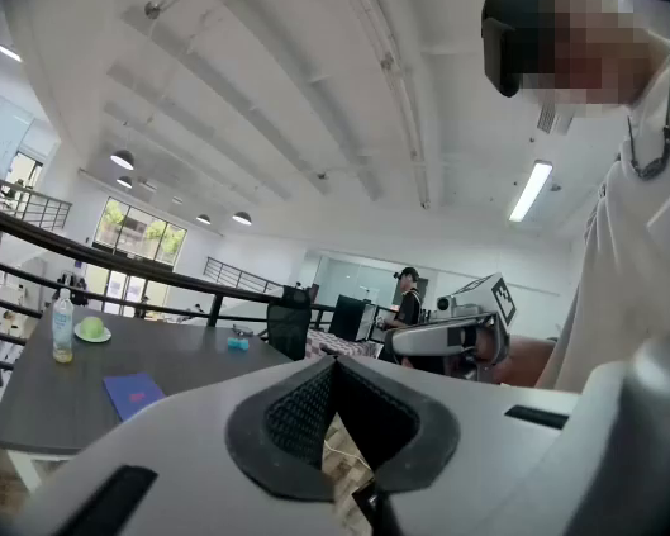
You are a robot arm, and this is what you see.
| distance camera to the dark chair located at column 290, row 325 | 1.53 metres. |
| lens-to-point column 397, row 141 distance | 2.41 metres. |
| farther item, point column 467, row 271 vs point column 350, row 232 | Point column 350, row 232. |
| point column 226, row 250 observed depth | 6.05 metres. |
